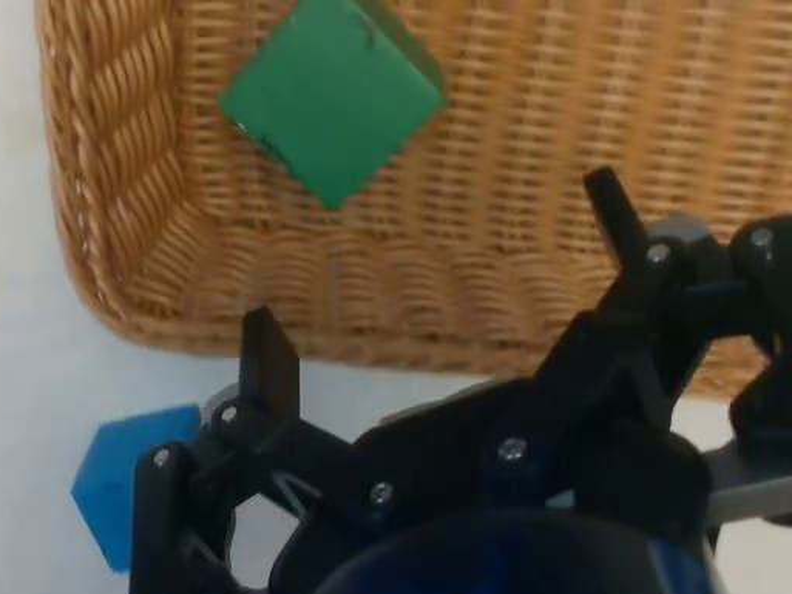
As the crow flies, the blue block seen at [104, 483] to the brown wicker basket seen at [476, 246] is 178mm.
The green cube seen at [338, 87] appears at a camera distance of 276mm.
